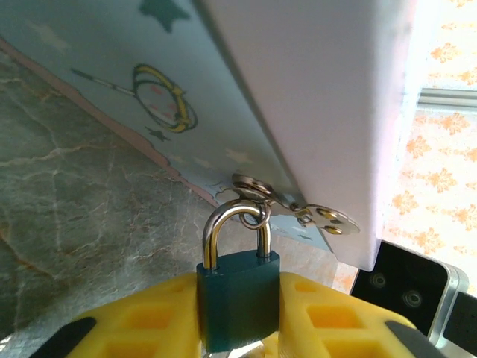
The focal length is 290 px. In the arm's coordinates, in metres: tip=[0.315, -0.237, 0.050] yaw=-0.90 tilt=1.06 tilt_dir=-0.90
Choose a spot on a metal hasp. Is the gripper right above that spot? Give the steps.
Metal hasp: at (329, 219)
Spot straight below the gripper: (238, 288)
Error right in the image ≈ 0.020 m
Error up in the image ≈ 0.021 m
Image right, in the arm's axes = (cos(yaw), sin(yaw)) = (cos(-0.90), sin(-0.90)) = (0.622, -0.783)
Image up, in the arm's axes = (-sin(yaw), cos(yaw)) = (0.783, 0.622)
Move = error right × image right + error up × image up = 0.020 × (0.622, -0.783) + 0.021 × (0.783, 0.622) = (0.029, -0.003) m
Goal = tip + move = (0.315, -0.237) + (0.029, -0.003) = (0.344, -0.240) m
Length of the move = √(0.029² + (-0.003)²) = 0.029 m
Lined up (within 0.02 m)? 0.029 ≥ 0.02, so no
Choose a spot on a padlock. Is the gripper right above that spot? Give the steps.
Padlock: at (239, 283)
Spot straight below the gripper: (238, 288)
Error right in the image ≈ -0.006 m
Error up in the image ≈ 0.010 m
Image right, in the arm's axes = (cos(yaw), sin(yaw)) = (cos(-0.90), sin(-0.90)) = (0.622, -0.783)
Image up, in the arm's axes = (-sin(yaw), cos(yaw)) = (0.783, 0.622)
Move = error right × image right + error up × image up = -0.006 × (0.622, -0.783) + 0.010 × (0.783, 0.622) = (0.004, 0.011) m
Goal = tip + move = (0.315, -0.237) + (0.004, 0.011) = (0.319, -0.226) m
Length of the move = √(0.004² + 0.011²) = 0.012 m
Lined up (within 0.02 m)? 0.012 < 0.02, so yes
